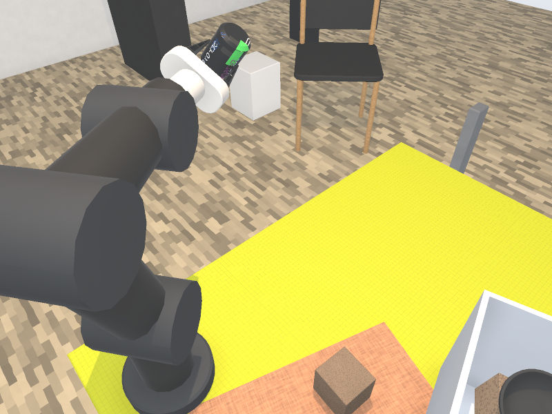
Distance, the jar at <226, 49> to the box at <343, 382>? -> 0.57 metres
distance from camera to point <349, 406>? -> 0.59 metres
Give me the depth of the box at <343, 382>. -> 0.60 metres
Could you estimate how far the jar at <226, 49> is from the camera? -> 0.71 metres
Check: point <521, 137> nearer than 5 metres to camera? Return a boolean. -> true
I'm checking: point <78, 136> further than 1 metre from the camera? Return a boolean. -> true
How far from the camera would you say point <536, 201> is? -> 2.02 metres
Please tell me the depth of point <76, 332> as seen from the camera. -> 1.54 metres
